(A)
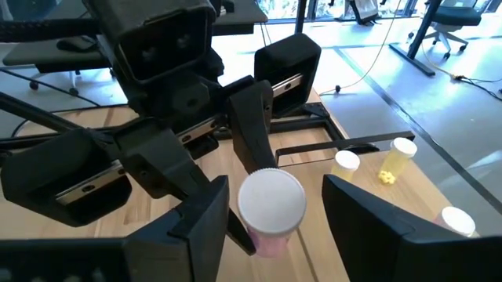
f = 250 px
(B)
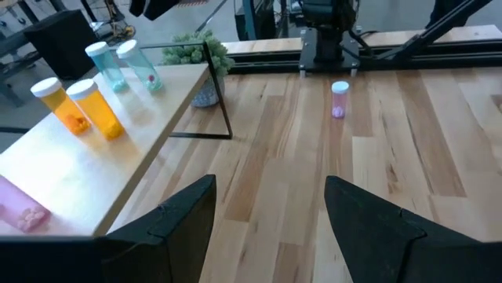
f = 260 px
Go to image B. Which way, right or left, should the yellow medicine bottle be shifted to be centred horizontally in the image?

right

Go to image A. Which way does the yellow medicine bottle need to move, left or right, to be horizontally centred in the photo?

left

